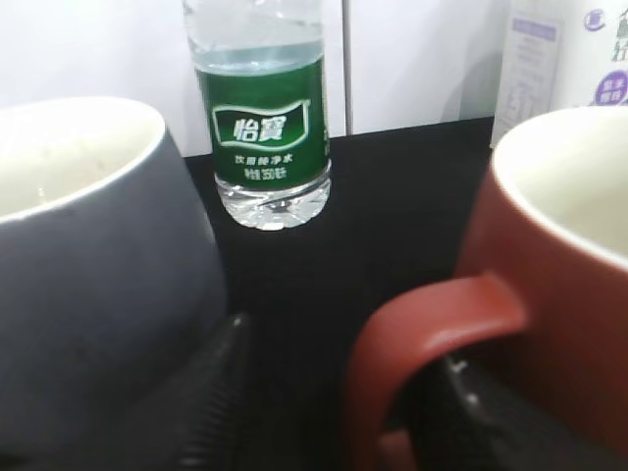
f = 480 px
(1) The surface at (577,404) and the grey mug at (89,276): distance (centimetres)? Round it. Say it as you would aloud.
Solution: eleven centimetres
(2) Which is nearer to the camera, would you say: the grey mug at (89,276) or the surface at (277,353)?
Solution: the grey mug at (89,276)
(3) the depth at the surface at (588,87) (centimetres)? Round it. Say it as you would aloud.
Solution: twenty-four centimetres
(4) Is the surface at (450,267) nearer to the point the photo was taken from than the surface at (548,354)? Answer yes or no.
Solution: no
